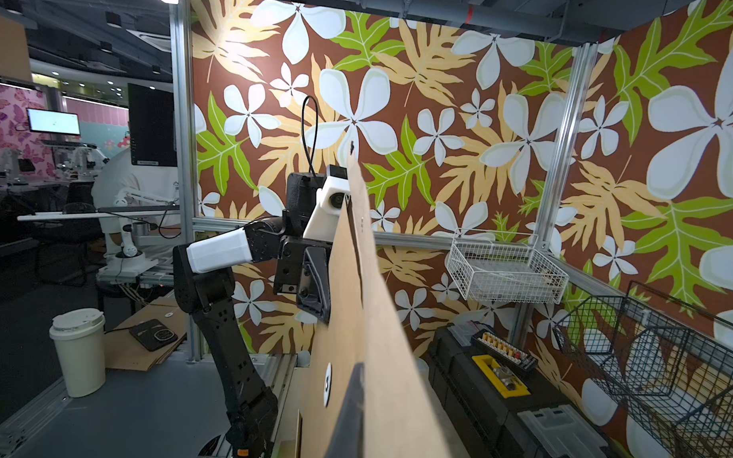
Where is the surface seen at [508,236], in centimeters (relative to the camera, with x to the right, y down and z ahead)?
(44.0, 2.0, 82.9)

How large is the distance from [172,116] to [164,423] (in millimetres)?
755

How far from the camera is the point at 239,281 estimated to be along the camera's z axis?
79.7 centimetres

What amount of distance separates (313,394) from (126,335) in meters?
0.969

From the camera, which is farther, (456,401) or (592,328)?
(592,328)

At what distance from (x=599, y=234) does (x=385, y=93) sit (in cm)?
62.1

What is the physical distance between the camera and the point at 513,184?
788 millimetres

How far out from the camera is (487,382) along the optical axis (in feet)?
1.969

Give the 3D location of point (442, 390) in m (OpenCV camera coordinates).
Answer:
(0.207, 0.406, 0.730)

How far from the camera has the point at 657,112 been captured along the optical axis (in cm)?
53.4

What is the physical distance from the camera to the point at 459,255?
2.449 feet

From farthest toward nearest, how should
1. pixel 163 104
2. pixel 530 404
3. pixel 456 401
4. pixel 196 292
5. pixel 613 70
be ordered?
pixel 163 104, pixel 613 70, pixel 530 404, pixel 196 292, pixel 456 401

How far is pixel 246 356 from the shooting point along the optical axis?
555 mm

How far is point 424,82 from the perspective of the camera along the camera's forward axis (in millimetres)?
694

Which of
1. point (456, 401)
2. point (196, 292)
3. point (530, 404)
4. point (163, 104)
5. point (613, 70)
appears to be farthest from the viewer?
point (163, 104)

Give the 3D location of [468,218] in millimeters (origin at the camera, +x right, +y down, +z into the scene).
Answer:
(305, -31, 803)

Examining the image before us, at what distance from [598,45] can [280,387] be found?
3.218ft

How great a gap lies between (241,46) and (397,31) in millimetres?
382

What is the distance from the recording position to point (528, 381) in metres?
0.613

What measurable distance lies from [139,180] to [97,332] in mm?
745

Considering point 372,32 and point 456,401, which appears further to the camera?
point 372,32

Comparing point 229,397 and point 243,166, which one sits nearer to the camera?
point 229,397

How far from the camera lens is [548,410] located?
54.4cm
